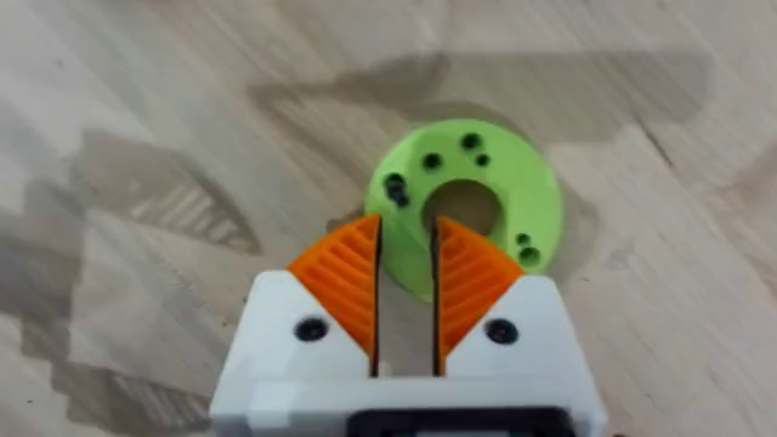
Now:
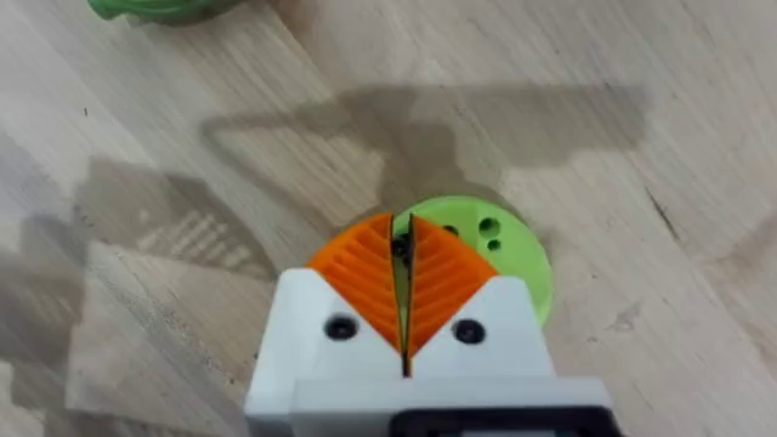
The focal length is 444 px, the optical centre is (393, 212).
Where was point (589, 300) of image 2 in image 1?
[578, 237]
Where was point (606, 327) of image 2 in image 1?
[597, 265]
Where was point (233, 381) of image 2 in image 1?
[225, 325]
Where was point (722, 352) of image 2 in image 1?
[727, 290]
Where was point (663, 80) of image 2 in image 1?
out of view
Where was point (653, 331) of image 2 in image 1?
[649, 269]
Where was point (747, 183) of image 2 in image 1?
[753, 104]
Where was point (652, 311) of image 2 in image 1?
[647, 247]
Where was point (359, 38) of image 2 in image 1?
out of view
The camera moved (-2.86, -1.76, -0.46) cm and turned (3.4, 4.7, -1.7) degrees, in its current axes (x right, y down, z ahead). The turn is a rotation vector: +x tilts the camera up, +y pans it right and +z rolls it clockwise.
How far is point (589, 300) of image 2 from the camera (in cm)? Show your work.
In image 1: (578, 237)
Lens distortion: small
Without the rotation = (578, 237) rotated by (-3.4, -4.7, 1.7) degrees = (536, 267)
Parallax in x = 536 − 589 = -53 px
Pixels from centre = 536 − 393 = 143 px
Depth = (focal length × move right − pixels from centre × move ahead) ÷ parallax = (444 × (-2.86) − 143 × (-0.46)) ÷ (-53) = (-1269.84 − (-65.78)) ÷ (-53) = -1204.06 ÷ (-53) = 22.7 cm
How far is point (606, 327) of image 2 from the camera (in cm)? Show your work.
In image 1: (597, 265)
Lens distortion: small
Without the rotation = (597, 265) rotated by (-3.4, -4.7, 1.7) degrees = (554, 295)
Parallax in x = 554 − 606 = -52 px
Pixels from centre = 554 − 393 = 161 px
Depth = (focal length × move right − pixels from centre × move ahead) ÷ parallax = (444 × (-2.86) − 161 × (-0.46)) ÷ (-52) = (-1269.84 − (-74.06)) ÷ (-52) = -1195.78 ÷ (-52) = 23.0 cm
